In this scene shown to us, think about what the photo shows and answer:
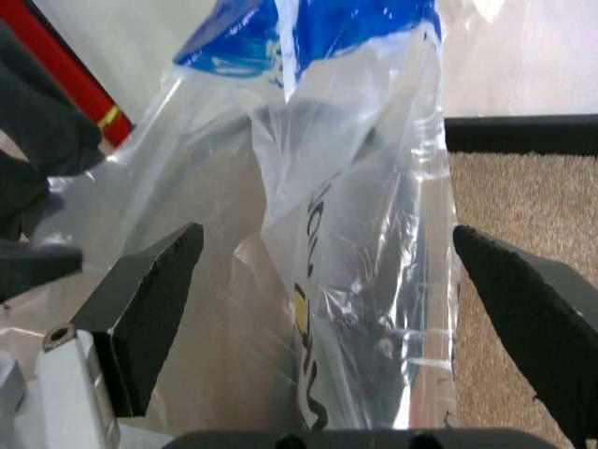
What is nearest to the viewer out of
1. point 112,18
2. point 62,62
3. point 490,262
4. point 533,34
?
point 490,262

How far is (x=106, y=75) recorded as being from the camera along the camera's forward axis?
29.52 inches

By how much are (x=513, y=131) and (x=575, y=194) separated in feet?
0.30

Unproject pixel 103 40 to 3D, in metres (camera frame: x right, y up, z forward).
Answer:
(-0.422, 0.305, 0.657)

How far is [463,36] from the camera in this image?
0.36 metres

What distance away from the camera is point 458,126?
442mm

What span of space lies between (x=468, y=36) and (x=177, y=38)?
47.9cm

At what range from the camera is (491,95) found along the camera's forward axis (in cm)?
39.6

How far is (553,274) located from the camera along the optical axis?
0.08 m

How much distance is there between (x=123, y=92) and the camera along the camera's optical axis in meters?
0.77

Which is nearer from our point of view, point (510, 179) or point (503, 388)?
point (503, 388)

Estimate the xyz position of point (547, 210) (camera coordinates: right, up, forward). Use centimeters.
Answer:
(32.4, 1.5, 38.7)

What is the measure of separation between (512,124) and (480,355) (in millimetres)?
236

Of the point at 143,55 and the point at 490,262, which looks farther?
the point at 143,55

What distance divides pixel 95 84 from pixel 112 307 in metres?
0.95

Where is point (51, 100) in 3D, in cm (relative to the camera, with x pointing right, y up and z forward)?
(-59.3, 22.9, 72.9)

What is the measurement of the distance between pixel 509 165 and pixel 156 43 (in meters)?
0.64

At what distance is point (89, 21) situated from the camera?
0.63m

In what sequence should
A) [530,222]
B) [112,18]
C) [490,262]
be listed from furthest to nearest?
1. [112,18]
2. [530,222]
3. [490,262]

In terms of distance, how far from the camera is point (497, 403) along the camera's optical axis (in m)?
0.33

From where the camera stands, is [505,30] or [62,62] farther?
[62,62]

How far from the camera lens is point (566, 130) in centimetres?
38.2

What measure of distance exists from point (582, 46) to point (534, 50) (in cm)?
4.0
